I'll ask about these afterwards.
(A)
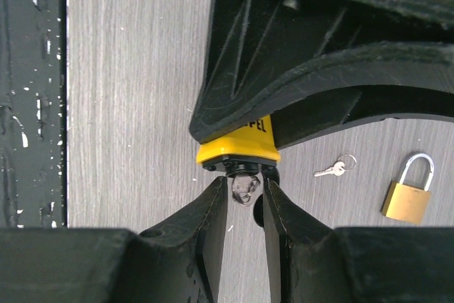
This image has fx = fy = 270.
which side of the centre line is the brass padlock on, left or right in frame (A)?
right

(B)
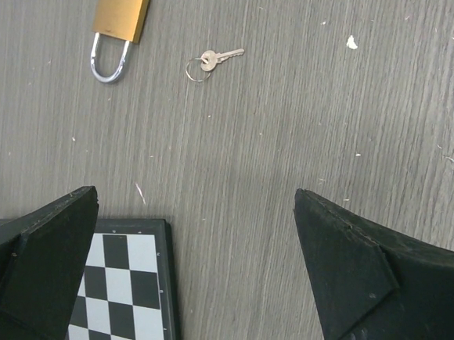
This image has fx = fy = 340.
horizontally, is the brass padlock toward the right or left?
left

